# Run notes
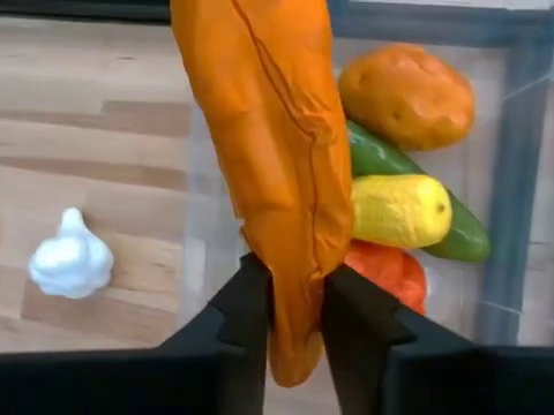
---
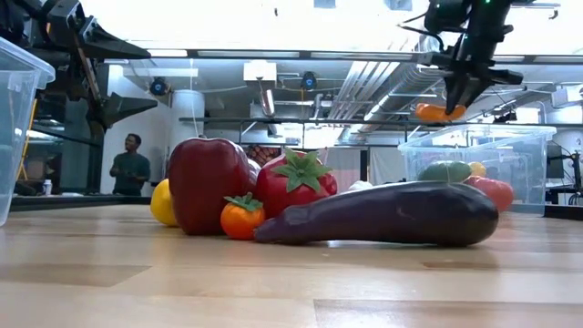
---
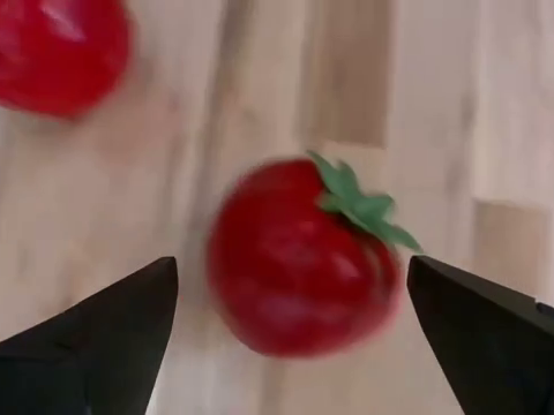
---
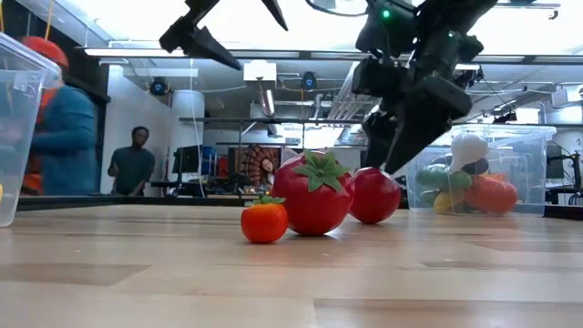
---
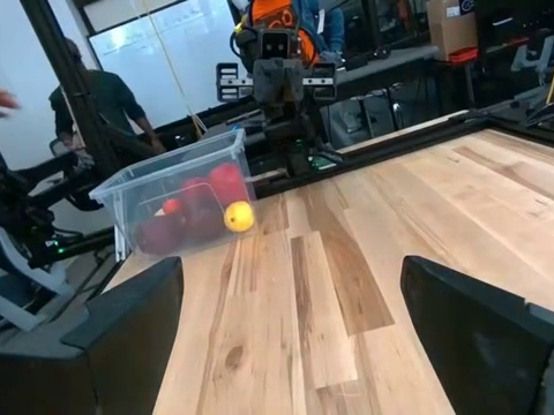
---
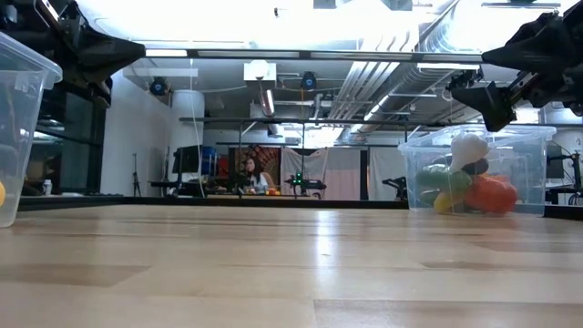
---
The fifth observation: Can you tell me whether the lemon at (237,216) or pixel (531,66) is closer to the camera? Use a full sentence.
Comparing the lemon at (237,216) and pixel (531,66), the smaller distance from the camera belongs to the lemon at (237,216).
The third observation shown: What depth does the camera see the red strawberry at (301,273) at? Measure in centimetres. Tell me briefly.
The red strawberry at (301,273) sits 10.8 centimeters from the camera.
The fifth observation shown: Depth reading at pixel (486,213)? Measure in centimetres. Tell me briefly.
The camera sees pixel (486,213) at a depth of 46.0 centimeters.
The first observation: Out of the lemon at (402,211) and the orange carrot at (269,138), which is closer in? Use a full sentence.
Of the lemon at (402,211) and the orange carrot at (269,138), the one in front from the camera's view is the orange carrot.
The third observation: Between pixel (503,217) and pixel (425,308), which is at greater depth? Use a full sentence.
Of the two, pixel (503,217) and pixel (425,308), the farther is pixel (503,217).
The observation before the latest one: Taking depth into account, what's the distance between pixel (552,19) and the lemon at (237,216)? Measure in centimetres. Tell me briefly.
Straight-line distance, pixel (552,19) to the lemon at (237,216): 257.2 centimeters.
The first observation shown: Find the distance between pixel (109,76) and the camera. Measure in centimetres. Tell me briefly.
In camera coordinates, pixel (109,76) has a depth of 33.2 centimeters.
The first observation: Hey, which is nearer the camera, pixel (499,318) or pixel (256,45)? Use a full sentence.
Measured from the camera, the closer of pixel (499,318) and pixel (256,45) is pixel (256,45).
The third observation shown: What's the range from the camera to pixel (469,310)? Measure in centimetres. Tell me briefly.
The range from the camera to pixel (469,310) is 8.1 centimeters.
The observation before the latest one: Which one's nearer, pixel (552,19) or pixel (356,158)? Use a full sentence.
From the camera's viewpoint, the closer of pixel (552,19) and pixel (356,158) is pixel (356,158).
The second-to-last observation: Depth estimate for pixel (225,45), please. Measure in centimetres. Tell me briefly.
The distance from the camera to pixel (225,45) is 309.5 centimeters.
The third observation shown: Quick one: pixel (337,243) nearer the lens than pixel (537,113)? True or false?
True.
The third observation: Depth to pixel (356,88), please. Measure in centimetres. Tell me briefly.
The depth of pixel (356,88) is 19.0 centimeters.
